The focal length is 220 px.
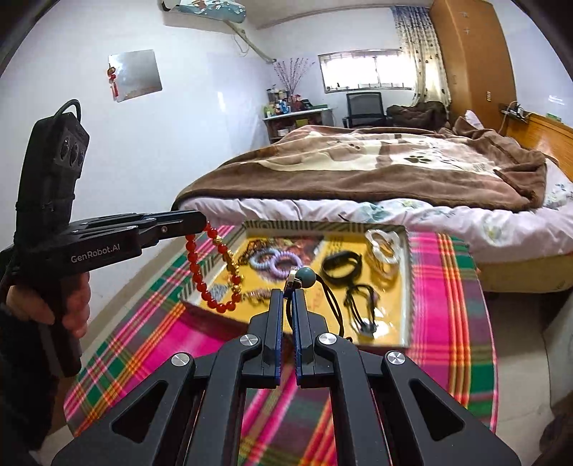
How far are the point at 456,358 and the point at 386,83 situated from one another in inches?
111.96

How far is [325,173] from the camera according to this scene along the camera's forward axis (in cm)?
83.5

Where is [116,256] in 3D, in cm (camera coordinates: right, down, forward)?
(-9.4, 0.9, 9.7)

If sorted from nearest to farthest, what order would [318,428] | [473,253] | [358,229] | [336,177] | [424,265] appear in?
[318,428] → [424,265] → [358,229] → [473,253] → [336,177]

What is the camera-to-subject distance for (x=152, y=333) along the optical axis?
29.2 cm

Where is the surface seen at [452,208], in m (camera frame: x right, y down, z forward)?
(0.472, -0.090, 0.486)

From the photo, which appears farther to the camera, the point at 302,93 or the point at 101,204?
the point at 302,93

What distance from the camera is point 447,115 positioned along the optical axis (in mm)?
1621

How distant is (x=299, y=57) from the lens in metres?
2.08

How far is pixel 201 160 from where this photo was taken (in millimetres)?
1637

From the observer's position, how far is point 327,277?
1.034 feet

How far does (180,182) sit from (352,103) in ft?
6.76

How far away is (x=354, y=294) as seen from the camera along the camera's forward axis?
0.29 m

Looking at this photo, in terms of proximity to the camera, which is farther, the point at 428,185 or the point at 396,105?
the point at 396,105

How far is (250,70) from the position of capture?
6.482ft

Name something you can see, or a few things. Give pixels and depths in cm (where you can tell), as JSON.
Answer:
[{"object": "cloth-covered table", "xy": [451, 308], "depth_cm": 22.2}, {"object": "glossy wall panel", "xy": [136, 74]}]

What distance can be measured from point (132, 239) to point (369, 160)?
99.1cm

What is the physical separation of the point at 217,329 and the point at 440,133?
80.37 inches
